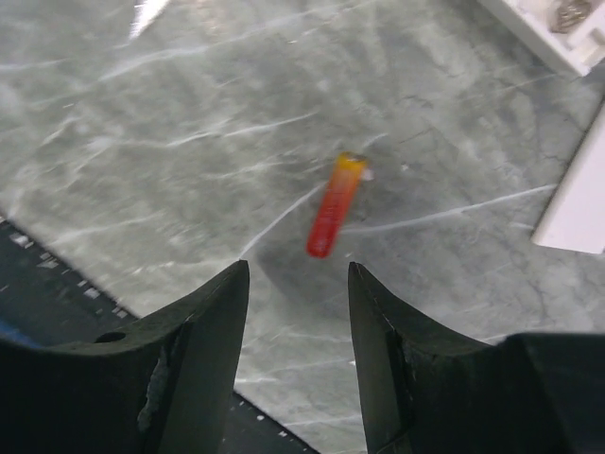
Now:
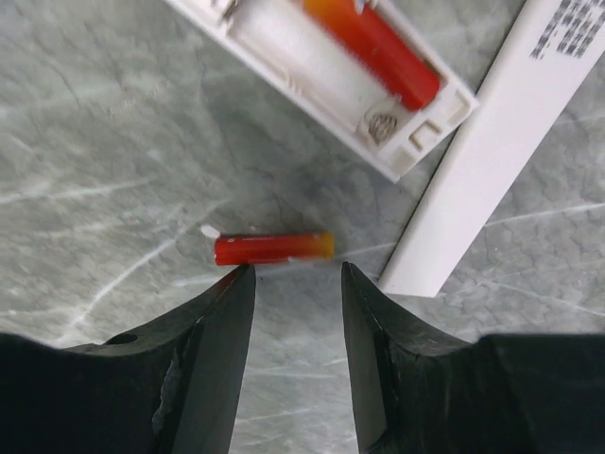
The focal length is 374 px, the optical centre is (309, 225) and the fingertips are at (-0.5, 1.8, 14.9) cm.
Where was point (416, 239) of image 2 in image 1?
[580, 181]
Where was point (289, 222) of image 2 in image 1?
[443, 160]
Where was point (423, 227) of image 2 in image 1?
[589, 165]
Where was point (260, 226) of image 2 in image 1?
[413, 165]
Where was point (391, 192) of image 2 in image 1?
[555, 120]
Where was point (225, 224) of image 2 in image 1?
[379, 163]
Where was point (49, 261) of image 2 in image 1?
[211, 206]
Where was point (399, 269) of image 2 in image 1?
[558, 218]
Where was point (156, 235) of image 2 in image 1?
[310, 177]
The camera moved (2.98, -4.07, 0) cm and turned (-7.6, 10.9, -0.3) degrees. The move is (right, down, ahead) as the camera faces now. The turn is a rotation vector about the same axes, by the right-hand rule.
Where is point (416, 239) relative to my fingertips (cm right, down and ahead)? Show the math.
Match in image 1: (580, 181)
Lens distortion: small
Without the rotation = (580, 181) rotated by (7.6, -10.9, 0.3) degrees = (489, 138)
Shift in y = 138 - 239 = -101 px
Pixels from centre = 138 - 225 = -87 px
Depth = (focal length * move down - pixels from centre * move ahead) / shift = (374 * (-4.07) - (-87) * 0) / (-101) = (-1522.18 - 0) / (-101) = -1522.18 / (-101) = 15.1 cm
Right of the camera = (x - centre x) * depth / focal length = (416 - 309) * 15.1 / 374 = 4.3 cm
Down from the camera = (y - centre y) * depth / focal length = (239 - 225) * 15.1 / 374 = 0.6 cm
Offset = (right, down, depth) - fingertips = (4.3, 0.6, 15.1) - (-0.5, 1.8, 14.9) = (4.8, -1.2, 0.2) cm
Between the fingers? maybe
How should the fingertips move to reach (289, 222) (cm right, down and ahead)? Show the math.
Match in image 1: (443, 160)
Lens distortion: small
Without the rotation = (443, 160) rotated by (7.6, -10.9, 0.3) degrees = (370, 112)
Shift in y = 112 - 222 = -110 px
Pixels from centre = 112 - 225 = -113 px
Depth = (focal length * move down - pixels from centre * move ahead) / shift = (374 * (-4.07) - (-113) * 0) / (-110) = (-1522.18 - 0) / (-110) = -1522.18 / (-110) = 13.8 cm
Right of the camera = (x - centre x) * depth / focal length = (289 - 309) * 13.8 / 374 = -0.7 cm
Down from the camera = (y - centre y) * depth / focal length = (222 - 225) * 13.8 / 374 = -0.1 cm
Offset = (right, down, depth) - fingertips = (-0.7, -0.1, 13.8) - (-0.5, 1.8, 14.9) = (-0.2, -1.9, -1.1) cm
Between the fingers? no
